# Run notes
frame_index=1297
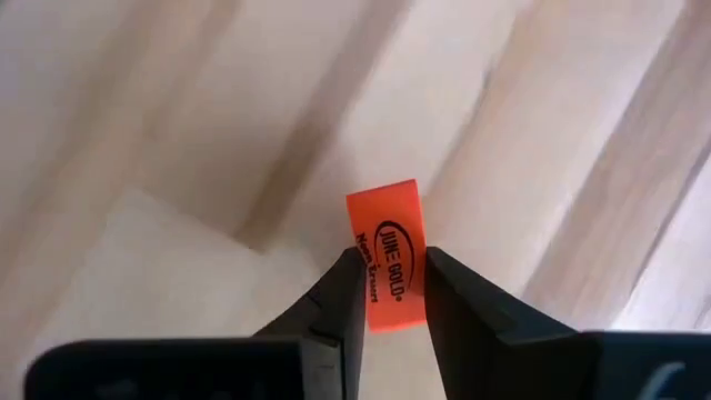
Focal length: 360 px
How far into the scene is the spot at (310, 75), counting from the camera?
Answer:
11.2 centimeters
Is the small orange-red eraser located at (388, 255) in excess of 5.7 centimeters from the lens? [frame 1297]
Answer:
Yes
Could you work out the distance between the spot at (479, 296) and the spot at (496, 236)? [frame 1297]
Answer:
6.2 centimeters
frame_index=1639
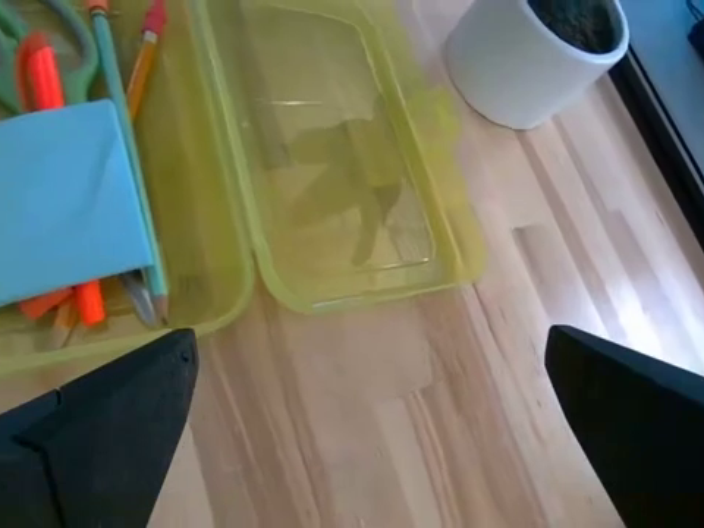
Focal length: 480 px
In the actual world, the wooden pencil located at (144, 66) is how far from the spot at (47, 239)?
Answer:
11.6 centimeters
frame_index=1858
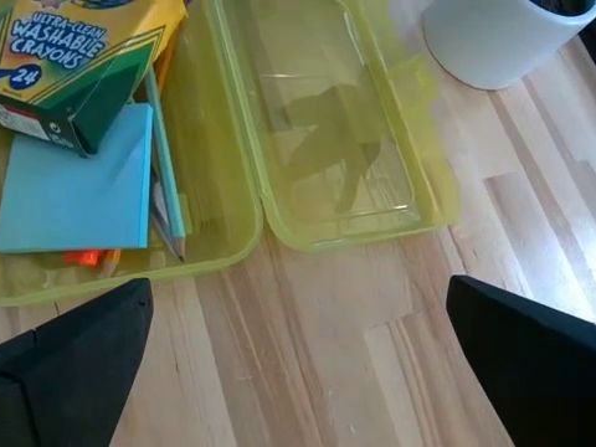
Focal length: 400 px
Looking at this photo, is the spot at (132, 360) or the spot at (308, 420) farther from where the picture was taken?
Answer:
The spot at (308, 420)
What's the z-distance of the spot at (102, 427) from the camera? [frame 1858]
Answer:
7.9 centimeters
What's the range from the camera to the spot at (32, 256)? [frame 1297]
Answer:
10.3 centimeters
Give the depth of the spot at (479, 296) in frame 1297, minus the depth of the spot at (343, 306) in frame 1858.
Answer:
-17.1 centimeters
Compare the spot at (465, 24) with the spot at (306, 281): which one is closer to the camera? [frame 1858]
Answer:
The spot at (306, 281)
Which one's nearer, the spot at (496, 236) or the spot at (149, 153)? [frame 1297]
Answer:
The spot at (149, 153)
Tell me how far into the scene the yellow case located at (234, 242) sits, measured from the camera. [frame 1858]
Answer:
22.8 centimeters
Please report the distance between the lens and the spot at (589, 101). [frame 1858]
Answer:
37.9 centimeters
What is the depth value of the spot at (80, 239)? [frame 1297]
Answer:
10.4 centimeters
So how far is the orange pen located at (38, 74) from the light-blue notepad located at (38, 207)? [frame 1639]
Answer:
7.1 centimeters
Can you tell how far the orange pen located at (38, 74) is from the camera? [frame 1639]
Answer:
20.8 centimeters
